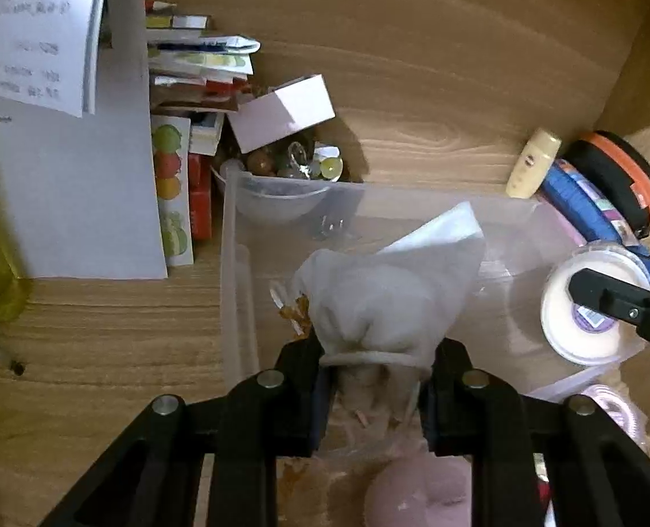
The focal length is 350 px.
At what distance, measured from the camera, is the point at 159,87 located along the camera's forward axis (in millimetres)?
151

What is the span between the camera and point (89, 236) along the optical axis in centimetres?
19.1

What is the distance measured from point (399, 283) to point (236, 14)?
0.807ft

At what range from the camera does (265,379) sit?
84mm

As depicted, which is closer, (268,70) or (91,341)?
(91,341)

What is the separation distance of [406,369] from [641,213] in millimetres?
413

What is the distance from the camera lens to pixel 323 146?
270mm

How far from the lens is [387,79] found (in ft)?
0.952

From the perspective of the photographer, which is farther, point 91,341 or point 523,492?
point 91,341

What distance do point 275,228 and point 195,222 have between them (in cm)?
5.5

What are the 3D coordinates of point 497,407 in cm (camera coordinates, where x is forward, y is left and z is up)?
(6.7, -3.6, -3.3)

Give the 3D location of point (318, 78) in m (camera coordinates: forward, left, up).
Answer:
(0.216, 0.008, 0.124)

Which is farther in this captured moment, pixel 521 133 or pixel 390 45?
pixel 521 133

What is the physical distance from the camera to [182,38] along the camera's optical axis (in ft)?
0.552

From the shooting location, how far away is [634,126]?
31.5 cm

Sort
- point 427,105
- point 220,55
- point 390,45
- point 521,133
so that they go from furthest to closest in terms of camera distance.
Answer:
point 521,133
point 427,105
point 390,45
point 220,55

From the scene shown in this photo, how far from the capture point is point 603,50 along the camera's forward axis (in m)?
0.286

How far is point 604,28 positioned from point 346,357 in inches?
19.26

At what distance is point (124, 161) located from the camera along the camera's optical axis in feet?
0.535

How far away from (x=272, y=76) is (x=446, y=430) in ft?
0.935

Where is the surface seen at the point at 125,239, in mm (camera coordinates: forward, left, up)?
(200, 128, 12)

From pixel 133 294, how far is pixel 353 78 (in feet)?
0.826

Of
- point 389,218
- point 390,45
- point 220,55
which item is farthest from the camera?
point 390,45
